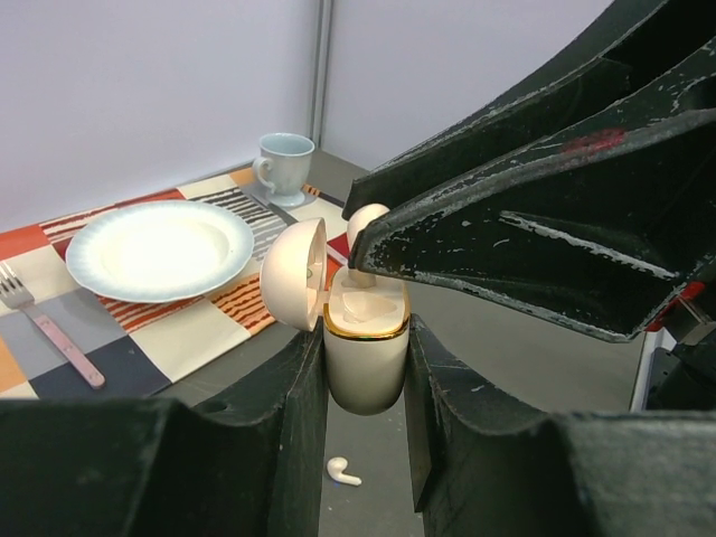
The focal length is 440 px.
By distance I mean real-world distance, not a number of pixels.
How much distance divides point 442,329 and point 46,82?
570 millimetres

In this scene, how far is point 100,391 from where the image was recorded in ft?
1.311

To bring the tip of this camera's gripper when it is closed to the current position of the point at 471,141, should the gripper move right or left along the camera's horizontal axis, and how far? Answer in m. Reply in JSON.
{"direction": "right", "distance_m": 0.028}

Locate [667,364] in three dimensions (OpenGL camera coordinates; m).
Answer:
(0.366, -0.114, -0.521)

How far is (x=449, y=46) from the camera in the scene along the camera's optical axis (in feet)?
2.435

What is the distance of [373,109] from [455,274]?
2.720 ft

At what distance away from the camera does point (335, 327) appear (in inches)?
4.24

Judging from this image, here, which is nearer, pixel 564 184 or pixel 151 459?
pixel 151 459

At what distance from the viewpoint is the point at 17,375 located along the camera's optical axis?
40.0cm

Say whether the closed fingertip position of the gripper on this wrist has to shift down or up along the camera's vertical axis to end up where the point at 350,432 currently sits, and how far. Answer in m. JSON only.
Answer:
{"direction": "down", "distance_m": 0.133}

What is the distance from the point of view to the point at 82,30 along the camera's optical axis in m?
0.536

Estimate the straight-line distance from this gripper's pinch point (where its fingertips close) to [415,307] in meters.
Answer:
0.418

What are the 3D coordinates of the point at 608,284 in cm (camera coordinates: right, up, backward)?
(6.9, -0.4, -12.3)

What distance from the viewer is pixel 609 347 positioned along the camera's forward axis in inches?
21.71

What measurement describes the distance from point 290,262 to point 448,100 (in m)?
0.763

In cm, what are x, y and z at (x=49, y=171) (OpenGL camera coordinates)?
(-41.5, 12.9, -57.1)

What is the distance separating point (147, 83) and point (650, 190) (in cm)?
69.8

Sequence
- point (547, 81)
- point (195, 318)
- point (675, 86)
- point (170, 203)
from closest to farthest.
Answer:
point (675, 86) → point (547, 81) → point (195, 318) → point (170, 203)

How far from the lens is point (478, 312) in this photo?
0.568 metres

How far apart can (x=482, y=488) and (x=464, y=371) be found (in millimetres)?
42

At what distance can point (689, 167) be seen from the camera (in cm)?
10.2

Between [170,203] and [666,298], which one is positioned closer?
[666,298]

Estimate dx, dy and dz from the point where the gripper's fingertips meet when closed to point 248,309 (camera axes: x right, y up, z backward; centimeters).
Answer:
(-13.4, -2.7, -35.5)

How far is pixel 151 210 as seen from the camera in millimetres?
581

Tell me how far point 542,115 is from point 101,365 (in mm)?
452

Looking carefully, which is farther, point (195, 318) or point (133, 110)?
point (133, 110)

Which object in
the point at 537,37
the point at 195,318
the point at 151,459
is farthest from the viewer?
the point at 537,37
